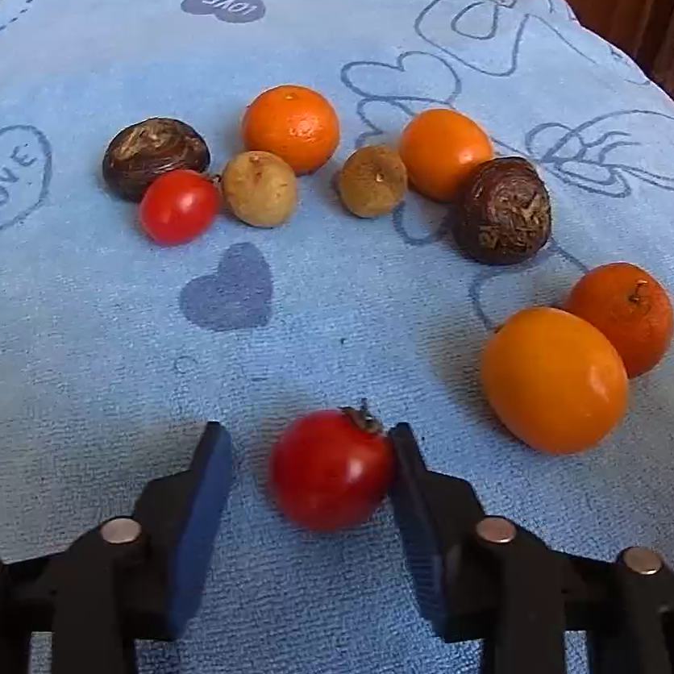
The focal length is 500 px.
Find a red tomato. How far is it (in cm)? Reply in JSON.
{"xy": [334, 460], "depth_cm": 10.5}
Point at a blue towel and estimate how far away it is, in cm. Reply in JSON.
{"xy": [20, 362], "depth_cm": 13.6}
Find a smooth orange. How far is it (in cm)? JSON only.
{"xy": [553, 376], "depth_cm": 11.3}
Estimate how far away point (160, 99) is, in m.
0.228
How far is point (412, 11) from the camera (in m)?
0.331
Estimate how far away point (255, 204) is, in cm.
16.6
